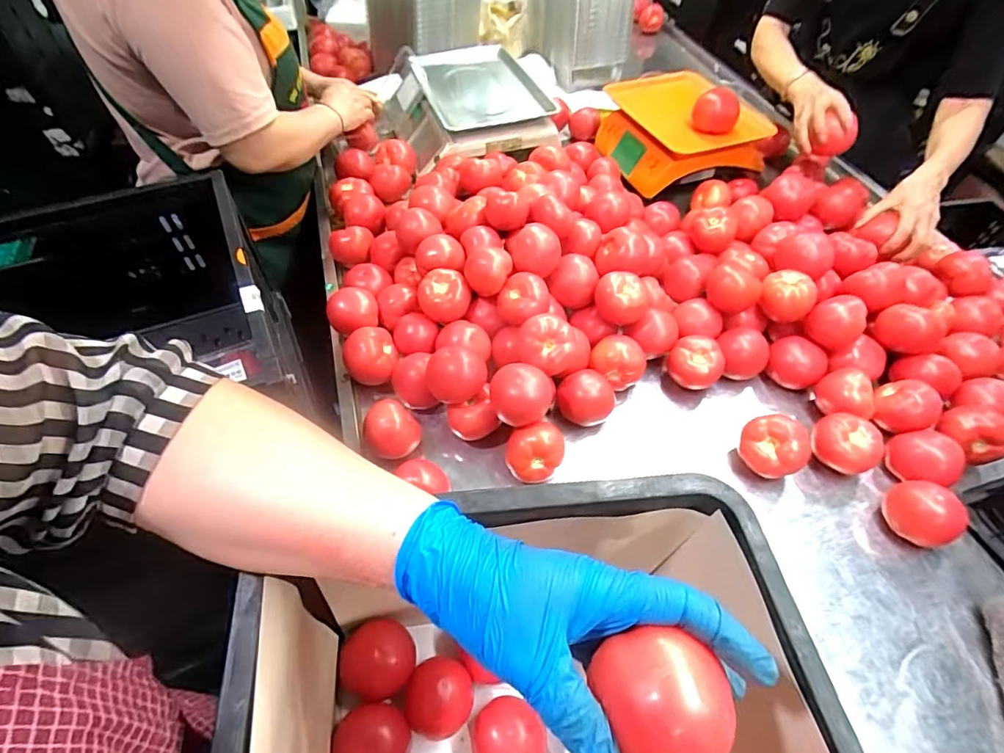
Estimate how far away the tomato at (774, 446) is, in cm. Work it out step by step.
Edge pixels: (737, 447), (811, 447)
Real size ≈ 9.4 cm
Apparent size = 811 − 737 = 74 px
Focal length ≈ 490 px
Depth = focal length × real size / apparent size = 490 × 9.4 / 74 = 62.2 cm
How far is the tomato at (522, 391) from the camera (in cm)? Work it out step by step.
Edge pixels: (489, 395), (555, 395)
Real size ≈ 8.0 cm
Apparent size = 555 − 489 = 66 px
Depth = focal length × real size / apparent size = 490 × 8.0 / 66 = 59.4 cm
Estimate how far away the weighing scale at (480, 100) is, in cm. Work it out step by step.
Edge pixels: (382, 112), (556, 111)
Real size ≈ 37.2 cm
Apparent size = √((556 − 382)² + (112 − 111)²) = 174 px
Depth = focal length × real size / apparent size = 490 × 37.2 / 174 = 104.8 cm
